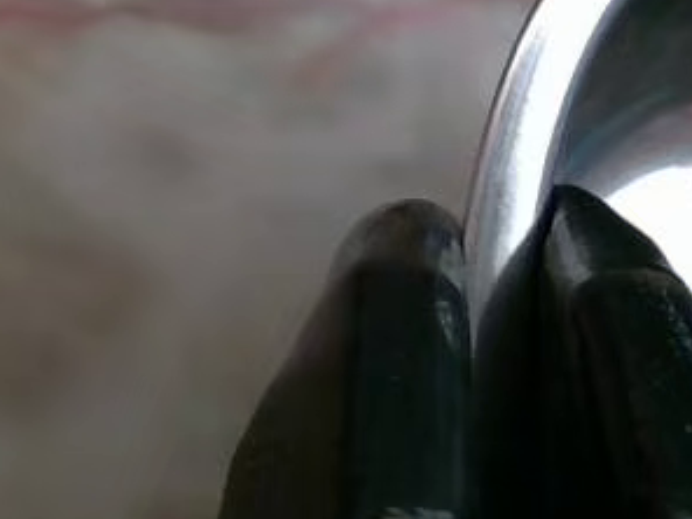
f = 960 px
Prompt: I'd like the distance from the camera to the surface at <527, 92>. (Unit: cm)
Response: 9.1 centimeters

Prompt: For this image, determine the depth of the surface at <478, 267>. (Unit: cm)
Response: 8.5 centimeters

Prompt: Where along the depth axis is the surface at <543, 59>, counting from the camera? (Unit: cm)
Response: 9.2 centimeters

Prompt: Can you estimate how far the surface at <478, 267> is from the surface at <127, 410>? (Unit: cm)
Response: 6.6 centimeters

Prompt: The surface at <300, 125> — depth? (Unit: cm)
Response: 15.9 centimeters

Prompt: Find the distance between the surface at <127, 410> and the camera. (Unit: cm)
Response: 13.3 centimeters

